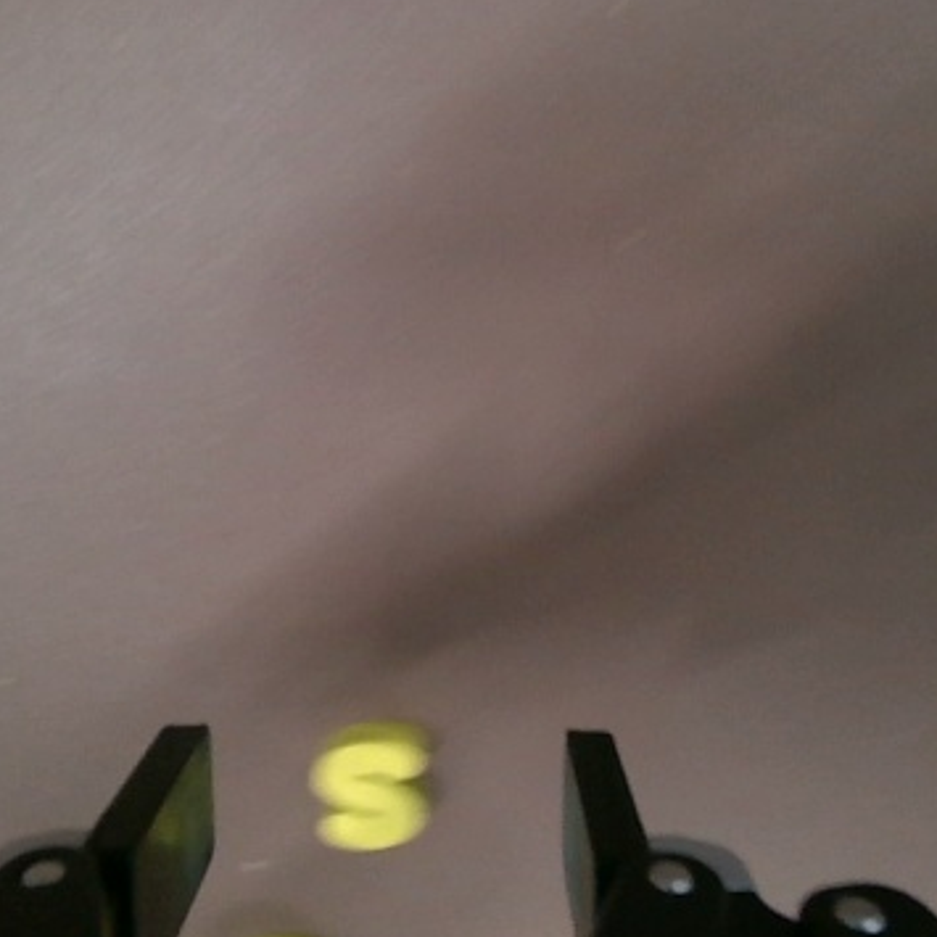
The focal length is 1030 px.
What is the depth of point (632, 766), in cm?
21.2
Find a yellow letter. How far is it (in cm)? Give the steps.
Location: (368, 774)
Endpoints: (369, 724), (369, 848)
Span in the image = 848 - 724 = 124 px
True span ≈ 2.5 cm
Depth = focal length * true span / span in the image = 1030 * 2.5 / 124 = 20.8 cm
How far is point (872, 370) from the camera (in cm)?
19.3
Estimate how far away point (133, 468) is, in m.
0.198
